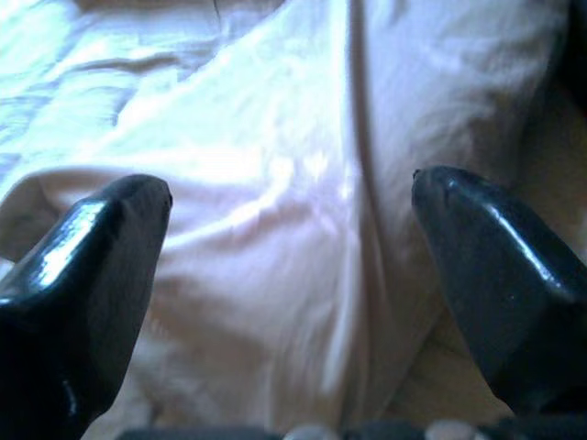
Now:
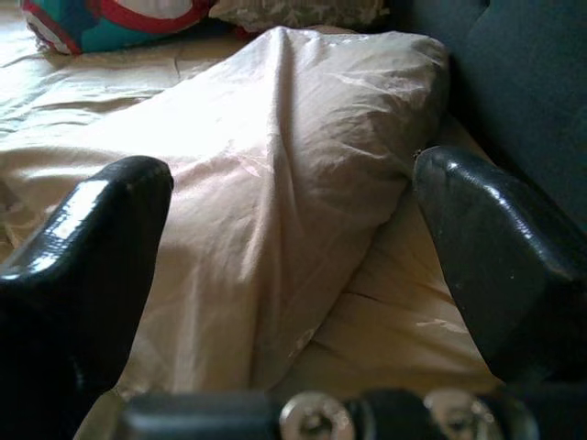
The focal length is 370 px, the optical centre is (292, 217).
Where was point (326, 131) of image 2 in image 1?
[416, 153]
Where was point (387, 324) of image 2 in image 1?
[474, 385]
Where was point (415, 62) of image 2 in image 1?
[529, 21]
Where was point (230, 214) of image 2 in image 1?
[307, 295]
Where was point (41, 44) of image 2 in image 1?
out of view
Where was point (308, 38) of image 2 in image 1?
out of view
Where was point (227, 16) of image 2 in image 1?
out of view
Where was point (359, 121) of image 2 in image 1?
[456, 132]
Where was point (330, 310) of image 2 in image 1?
[410, 367]
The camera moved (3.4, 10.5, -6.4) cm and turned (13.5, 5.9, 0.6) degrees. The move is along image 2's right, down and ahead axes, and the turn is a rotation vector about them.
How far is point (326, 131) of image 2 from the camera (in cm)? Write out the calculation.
In image 1: (416, 153)
Lens distortion: small
Corrected for the turn = (416, 153) rotated by (-13.5, -5.9, -0.6) degrees = (373, 240)
Shift in y = 240 - 131 = 109 px
Pixels from centre = 240 - 217 = 23 px
Depth = (focal length * move down - pixels from centre * move ahead) / shift = (370 * 10.5 - 23 * (-6.4)) / 109 = (3885 - (-147.2)) / 109 = 4032.2 / 109 = 37.0 cm
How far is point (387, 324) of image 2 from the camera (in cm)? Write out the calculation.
In image 1: (474, 385)
Lens distortion: small
Corrected for the turn = (474, 385) rotated by (-13.5, -5.9, -0.6) degrees = (454, 491)
Shift in y = 491 - 324 = 167 px
Pixels from centre = 491 - 217 = 274 px
Depth = (focal length * move down - pixels from centre * move ahead) / shift = (370 * 10.5 - 274 * (-6.4)) / 167 = (3885 - (-1753.6)) / 167 = 5638.6 / 167 = 33.8 cm
